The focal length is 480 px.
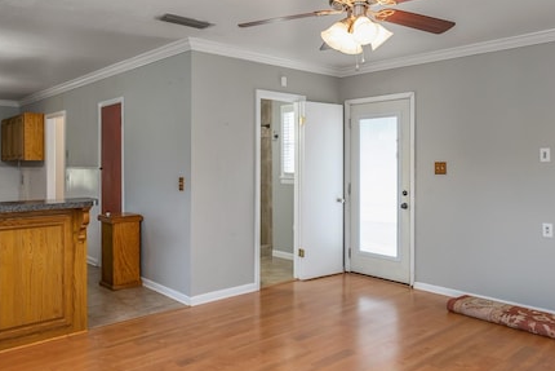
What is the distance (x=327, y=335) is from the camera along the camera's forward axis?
3.77m

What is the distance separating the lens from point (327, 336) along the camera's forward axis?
3.74m

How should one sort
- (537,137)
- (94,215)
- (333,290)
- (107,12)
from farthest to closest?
1. (94,215)
2. (333,290)
3. (537,137)
4. (107,12)

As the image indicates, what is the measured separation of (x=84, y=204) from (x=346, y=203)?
10.4ft

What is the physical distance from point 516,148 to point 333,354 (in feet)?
8.25

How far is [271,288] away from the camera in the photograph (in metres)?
5.09

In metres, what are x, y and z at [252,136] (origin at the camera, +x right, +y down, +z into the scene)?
(-0.26, -0.51, 4.90)

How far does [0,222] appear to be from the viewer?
3.25m

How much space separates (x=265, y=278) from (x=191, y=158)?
6.15 ft

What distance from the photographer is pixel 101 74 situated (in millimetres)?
5737

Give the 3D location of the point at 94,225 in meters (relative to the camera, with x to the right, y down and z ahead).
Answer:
(-2.34, 0.51, 6.08)

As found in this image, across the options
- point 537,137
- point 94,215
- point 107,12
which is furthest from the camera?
point 94,215

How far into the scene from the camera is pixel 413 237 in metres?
5.15

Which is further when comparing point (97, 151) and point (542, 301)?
point (97, 151)

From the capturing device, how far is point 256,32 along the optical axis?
13.6 feet

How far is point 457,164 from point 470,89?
0.73 m

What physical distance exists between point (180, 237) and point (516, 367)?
2.92m

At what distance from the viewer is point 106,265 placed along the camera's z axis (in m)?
5.01

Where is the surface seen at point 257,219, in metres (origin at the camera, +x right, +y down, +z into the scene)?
(-0.21, 0.34, 4.97)

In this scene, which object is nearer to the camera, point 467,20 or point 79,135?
point 467,20

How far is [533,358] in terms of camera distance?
133 inches

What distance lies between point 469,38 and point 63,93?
211 inches

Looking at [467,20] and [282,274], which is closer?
[467,20]
